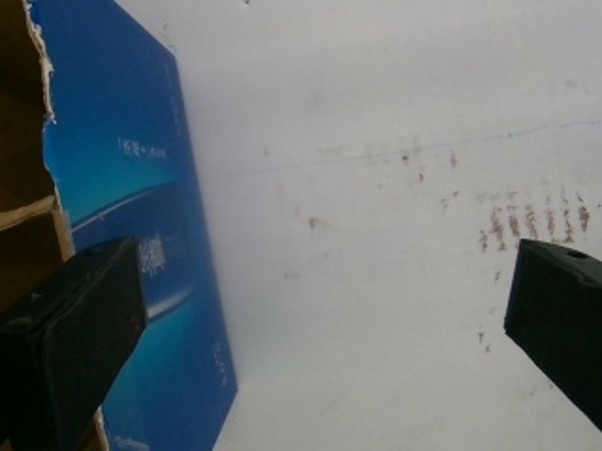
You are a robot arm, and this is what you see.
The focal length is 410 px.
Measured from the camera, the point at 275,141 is 0.283 m away.
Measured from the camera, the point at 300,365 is 0.304 m away.
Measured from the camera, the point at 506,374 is 0.298 m away.
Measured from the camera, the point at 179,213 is 0.239 m away.
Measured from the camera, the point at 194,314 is 0.238 m away.
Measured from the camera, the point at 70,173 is 0.134 m away.
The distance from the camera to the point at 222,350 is 0.285 m.
